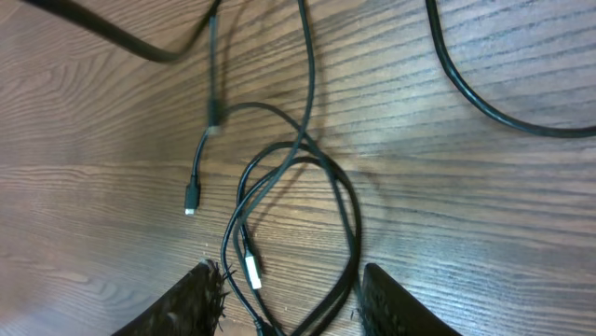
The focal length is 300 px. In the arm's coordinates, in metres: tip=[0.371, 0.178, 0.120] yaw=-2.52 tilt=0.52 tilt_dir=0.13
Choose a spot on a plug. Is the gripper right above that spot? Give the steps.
Plug: pixel (193, 188)
Going straight down, the gripper lands at: (380, 185)
Gap right in the picture ≈ -0.172 m
Gap up in the picture ≈ -0.022 m
Picture right, in the arm's axes = (cos(yaw), sin(yaw)) = (cos(-2.52), sin(-2.52)) = (-0.813, -0.582)
Picture up, in the arm's axes = (-sin(yaw), cos(yaw)) = (0.582, -0.813)
Move = gap right × picture right + gap up × picture up = -0.172 × (-0.813, -0.582) + (-0.022) × (0.582, -0.813) = (0.127, 0.118) m
Target = tip + move = (0.371, 0.178) + (0.127, 0.118) = (0.498, 0.296) m
Distance to move = √(0.127² + 0.118²) = 0.173 m
Lined up (within 0.02 m)? 0.173 ≥ 0.02, so no
